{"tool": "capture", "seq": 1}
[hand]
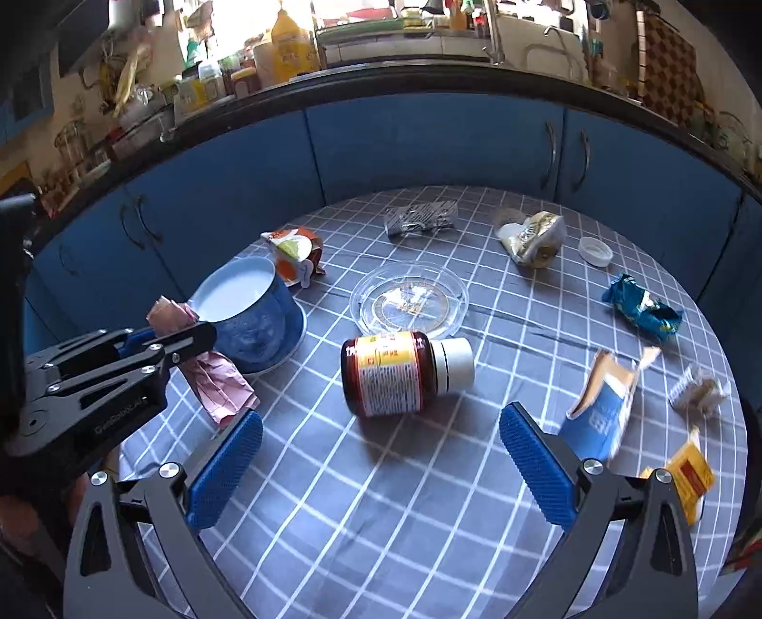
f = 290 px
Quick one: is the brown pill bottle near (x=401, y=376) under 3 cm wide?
No.
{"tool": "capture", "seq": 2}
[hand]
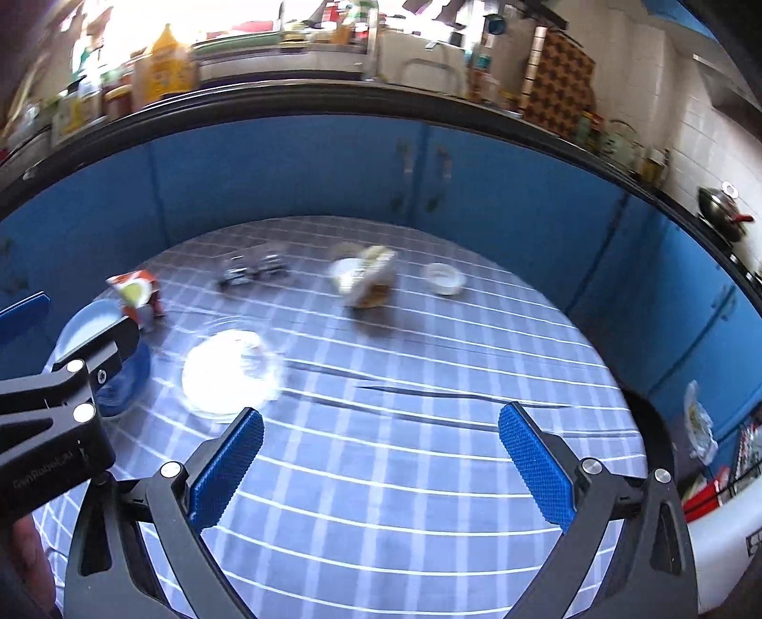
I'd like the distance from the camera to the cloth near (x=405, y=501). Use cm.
14.6
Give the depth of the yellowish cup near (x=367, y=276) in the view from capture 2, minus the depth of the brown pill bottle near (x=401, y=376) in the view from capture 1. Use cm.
8.2
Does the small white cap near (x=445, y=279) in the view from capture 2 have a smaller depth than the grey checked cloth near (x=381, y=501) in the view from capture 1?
No.
